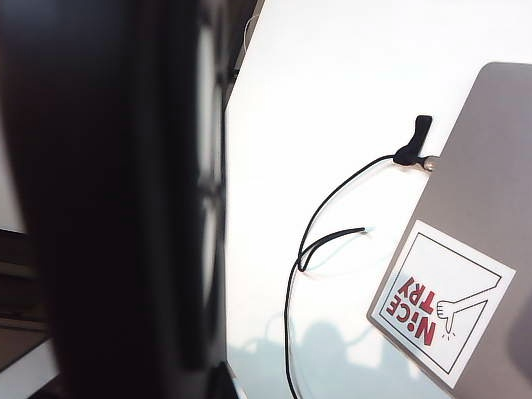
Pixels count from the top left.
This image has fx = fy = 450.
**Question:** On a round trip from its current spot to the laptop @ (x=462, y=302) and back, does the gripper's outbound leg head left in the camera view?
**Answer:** No.

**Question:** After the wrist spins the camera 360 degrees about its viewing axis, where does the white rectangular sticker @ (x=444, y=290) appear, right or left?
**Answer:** Right.

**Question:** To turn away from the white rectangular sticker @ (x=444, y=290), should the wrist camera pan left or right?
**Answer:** Left.

